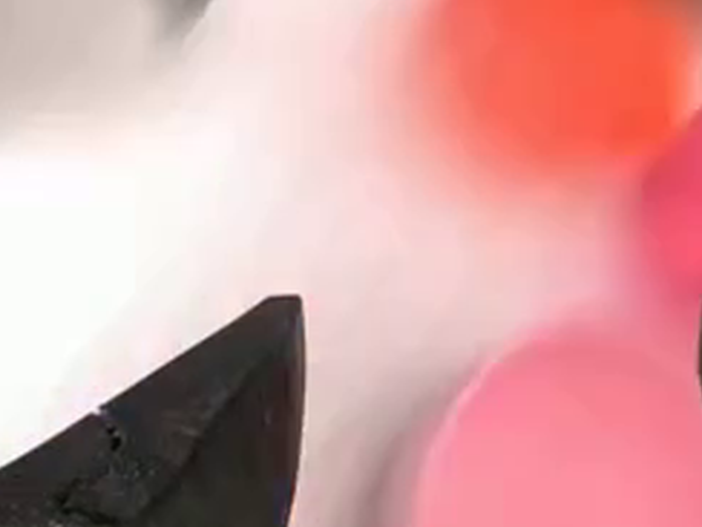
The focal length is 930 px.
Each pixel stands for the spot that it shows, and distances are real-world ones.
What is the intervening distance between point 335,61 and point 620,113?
0.442 ft

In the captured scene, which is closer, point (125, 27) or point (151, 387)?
point (151, 387)

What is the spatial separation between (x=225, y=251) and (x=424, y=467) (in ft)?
0.337

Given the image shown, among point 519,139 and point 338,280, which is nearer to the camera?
point 338,280

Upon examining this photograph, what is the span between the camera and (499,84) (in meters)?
0.373

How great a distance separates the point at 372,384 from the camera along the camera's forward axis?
332 mm

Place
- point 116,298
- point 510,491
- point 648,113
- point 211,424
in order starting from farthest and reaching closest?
point 648,113 > point 510,491 > point 116,298 > point 211,424

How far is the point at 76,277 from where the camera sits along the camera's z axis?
0.293m

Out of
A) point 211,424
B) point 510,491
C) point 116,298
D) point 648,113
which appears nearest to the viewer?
point 211,424

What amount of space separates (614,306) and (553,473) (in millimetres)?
79

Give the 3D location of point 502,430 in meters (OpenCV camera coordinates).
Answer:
(0.055, 0.060, 0.340)

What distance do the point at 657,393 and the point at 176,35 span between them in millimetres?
217

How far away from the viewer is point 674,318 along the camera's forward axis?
39.8cm

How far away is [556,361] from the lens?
13.27 inches

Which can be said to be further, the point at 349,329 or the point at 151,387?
the point at 349,329

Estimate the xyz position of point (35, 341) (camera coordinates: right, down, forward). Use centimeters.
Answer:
(-9.2, 2.2, 28.5)

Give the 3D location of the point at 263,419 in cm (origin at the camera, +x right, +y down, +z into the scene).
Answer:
(-0.8, 1.4, 8.8)

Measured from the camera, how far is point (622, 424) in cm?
34.6

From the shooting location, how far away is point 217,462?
0.076 metres

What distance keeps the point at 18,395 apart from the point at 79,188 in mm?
64

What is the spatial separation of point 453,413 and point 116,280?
4.83 inches

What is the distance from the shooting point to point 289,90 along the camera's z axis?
0.332 m

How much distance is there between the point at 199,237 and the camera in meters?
0.311
